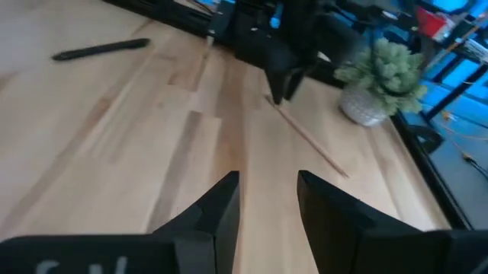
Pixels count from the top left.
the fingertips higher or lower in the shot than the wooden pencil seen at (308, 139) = lower
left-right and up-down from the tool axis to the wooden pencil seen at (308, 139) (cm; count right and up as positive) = 8, -8
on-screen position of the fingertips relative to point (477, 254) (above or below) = above
